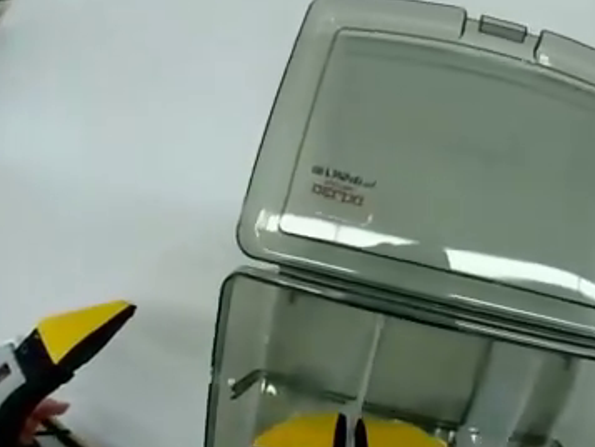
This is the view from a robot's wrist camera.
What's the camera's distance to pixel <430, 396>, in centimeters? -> 13.6 centimeters
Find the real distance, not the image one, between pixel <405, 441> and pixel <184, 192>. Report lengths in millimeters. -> 157 millimeters
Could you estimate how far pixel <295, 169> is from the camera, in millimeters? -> 134 millimeters
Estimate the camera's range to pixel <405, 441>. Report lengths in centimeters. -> 8.1 centimeters
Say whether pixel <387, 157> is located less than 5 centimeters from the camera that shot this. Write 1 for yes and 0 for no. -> 0
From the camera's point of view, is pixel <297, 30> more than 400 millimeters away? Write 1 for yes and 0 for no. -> 0
